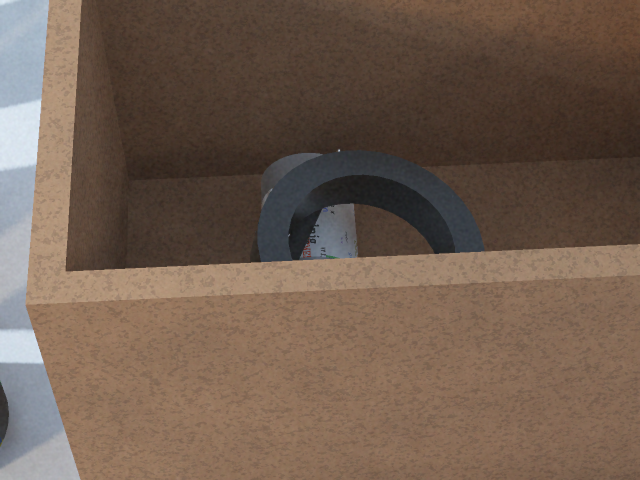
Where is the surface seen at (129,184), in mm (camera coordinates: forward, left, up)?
(759, 100, 29)

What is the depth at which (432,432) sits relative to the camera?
611mm

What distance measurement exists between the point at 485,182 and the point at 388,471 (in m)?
0.187

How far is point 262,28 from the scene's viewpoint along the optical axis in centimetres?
67.4

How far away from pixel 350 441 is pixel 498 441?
0.064 meters

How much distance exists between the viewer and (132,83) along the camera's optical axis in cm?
70.0

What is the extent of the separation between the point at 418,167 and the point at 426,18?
7.0 cm

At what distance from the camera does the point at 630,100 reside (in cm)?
73.0

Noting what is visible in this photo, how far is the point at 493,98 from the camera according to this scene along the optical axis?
72.3cm

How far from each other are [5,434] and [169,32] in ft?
0.662

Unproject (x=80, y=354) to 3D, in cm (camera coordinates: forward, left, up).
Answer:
(54.5, 9.0, -4.3)

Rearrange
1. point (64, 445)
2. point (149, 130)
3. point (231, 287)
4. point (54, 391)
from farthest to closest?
point (149, 130) → point (64, 445) → point (54, 391) → point (231, 287)

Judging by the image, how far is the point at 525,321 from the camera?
1.782 feet

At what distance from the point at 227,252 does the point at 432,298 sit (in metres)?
0.225

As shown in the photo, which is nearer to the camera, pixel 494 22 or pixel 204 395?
pixel 204 395

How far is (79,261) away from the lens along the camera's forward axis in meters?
0.562

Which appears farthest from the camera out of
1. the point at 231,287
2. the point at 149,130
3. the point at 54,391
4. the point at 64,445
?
the point at 149,130

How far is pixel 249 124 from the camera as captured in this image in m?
0.729

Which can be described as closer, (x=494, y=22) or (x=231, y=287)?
(x=231, y=287)

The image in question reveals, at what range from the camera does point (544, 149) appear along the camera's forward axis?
758 millimetres

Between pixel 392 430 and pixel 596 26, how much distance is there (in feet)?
0.725

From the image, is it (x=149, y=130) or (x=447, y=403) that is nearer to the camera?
(x=447, y=403)

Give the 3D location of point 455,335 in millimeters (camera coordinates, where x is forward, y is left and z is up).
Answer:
(549, -51, -36)
